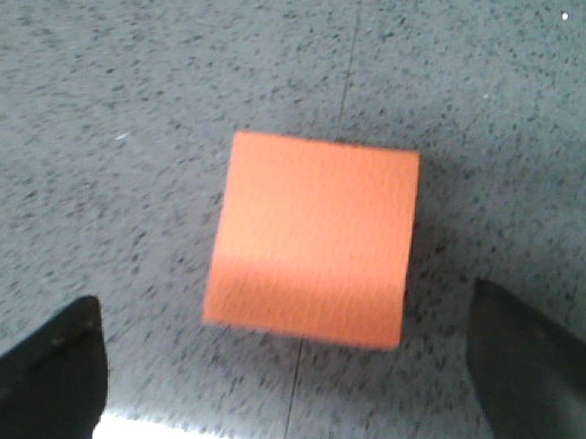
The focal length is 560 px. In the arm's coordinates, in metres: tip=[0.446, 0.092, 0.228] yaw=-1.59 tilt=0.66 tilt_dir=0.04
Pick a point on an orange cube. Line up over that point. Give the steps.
Orange cube: at (314, 242)
Spot straight below the gripper: (298, 336)
Error right in the image: about 0.005 m
Error up in the image: about 0.028 m
Image right, in the arm's axes = (cos(yaw), sin(yaw)) = (cos(-1.59), sin(-1.59)) = (-0.019, -1.000)
Image up, in the arm's axes = (-sin(yaw), cos(yaw)) = (1.000, -0.019)
Move = error right * image right + error up * image up = 0.005 * (-0.019, -1.000) + 0.028 * (1.000, -0.019) = (0.028, -0.006) m
Target = tip + move = (0.446, 0.092) + (0.028, -0.006) = (0.474, 0.086) m
Distance to move = sqrt(0.028^2 + (-0.006)^2) = 0.029 m
Lined up before moving (within 0.02 m)? 0.029 >= 0.02, so no
